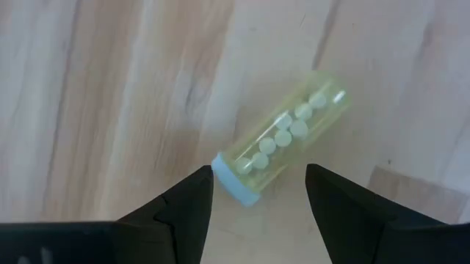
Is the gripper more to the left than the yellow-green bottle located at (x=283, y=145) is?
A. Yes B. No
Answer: A
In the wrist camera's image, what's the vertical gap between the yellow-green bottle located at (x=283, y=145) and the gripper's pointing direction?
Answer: 0.013 m up
